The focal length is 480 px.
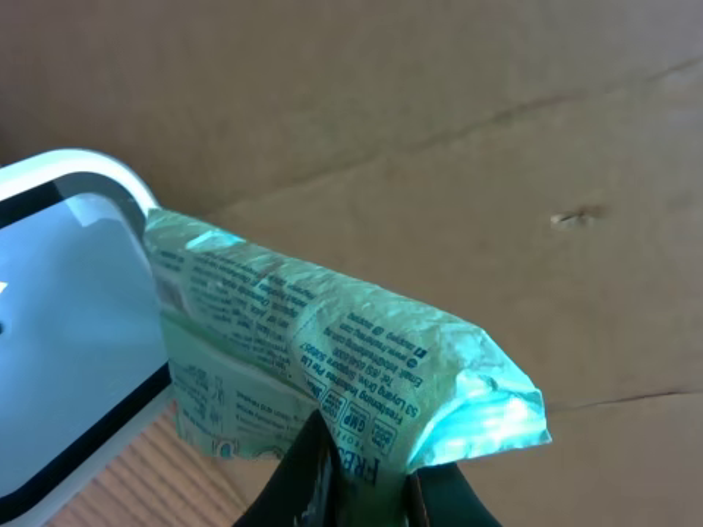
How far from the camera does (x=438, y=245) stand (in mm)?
194

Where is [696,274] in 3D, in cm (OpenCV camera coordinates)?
(13.3, 0.4, 17.3)

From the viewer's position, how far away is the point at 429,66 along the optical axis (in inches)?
6.42

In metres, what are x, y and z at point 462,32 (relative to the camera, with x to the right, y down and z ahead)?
(0.037, -0.077, 0.156)

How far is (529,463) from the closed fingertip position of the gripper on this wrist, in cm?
18.2

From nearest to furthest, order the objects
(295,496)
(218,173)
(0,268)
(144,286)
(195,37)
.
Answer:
(295,496), (0,268), (144,286), (195,37), (218,173)

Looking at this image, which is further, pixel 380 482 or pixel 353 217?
pixel 353 217

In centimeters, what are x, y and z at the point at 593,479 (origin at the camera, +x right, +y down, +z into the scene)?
(12.4, 11.1, 23.4)

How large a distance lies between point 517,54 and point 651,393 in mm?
157

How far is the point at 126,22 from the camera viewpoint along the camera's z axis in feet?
0.602

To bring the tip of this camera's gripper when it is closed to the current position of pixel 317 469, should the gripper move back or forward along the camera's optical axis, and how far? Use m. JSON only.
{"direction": "back", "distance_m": 0.024}

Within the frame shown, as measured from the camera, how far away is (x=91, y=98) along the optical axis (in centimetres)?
20.0

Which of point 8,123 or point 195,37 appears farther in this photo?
point 8,123

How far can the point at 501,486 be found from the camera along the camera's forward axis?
0.253 metres

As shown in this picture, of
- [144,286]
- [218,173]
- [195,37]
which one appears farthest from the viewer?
[218,173]

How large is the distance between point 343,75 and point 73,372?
0.129 metres

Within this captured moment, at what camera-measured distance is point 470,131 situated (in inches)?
6.68

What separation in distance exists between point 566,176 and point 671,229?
4.4 centimetres

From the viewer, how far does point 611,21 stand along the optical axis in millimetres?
143

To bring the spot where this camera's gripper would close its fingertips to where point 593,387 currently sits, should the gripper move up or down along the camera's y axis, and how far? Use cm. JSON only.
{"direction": "down", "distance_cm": 2.2}

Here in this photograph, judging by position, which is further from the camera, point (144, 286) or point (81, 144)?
point (81, 144)

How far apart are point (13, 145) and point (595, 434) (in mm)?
296

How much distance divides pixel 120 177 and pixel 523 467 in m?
0.228

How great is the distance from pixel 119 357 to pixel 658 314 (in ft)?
0.652

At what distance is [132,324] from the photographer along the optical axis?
15.2 cm

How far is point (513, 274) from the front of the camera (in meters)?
0.192

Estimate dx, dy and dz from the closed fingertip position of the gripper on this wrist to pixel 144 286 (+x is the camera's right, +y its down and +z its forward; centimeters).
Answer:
(-7.2, -2.7, 6.1)
